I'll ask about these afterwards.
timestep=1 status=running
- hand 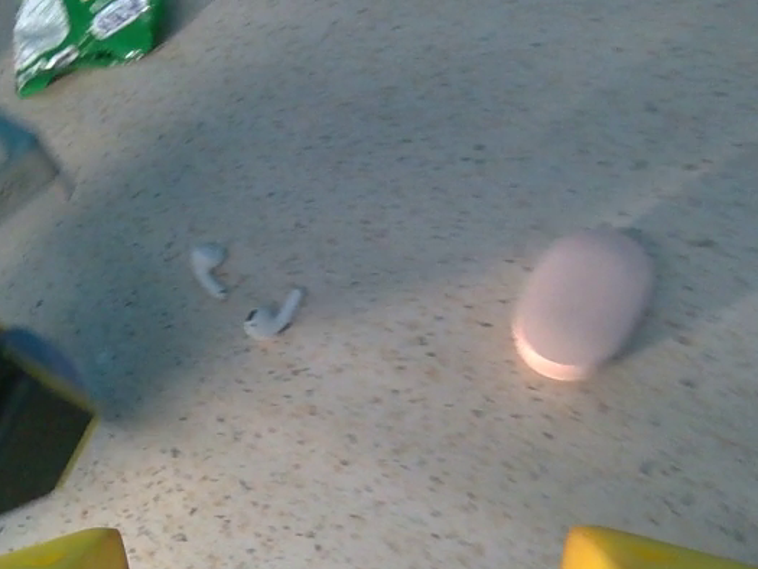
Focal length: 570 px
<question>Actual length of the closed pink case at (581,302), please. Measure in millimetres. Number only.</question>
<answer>62</answer>
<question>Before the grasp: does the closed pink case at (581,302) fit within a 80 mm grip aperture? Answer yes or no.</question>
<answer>yes</answer>
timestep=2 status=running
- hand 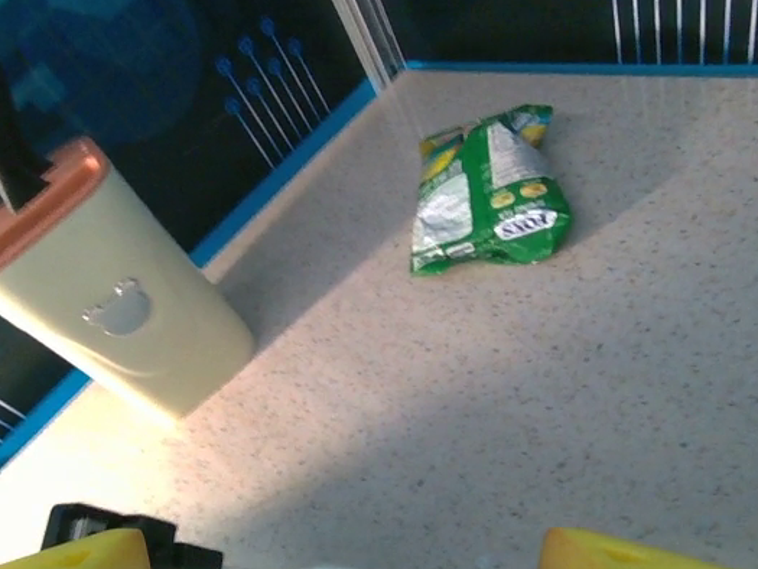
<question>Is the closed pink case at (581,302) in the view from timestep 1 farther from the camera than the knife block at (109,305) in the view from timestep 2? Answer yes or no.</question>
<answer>no</answer>
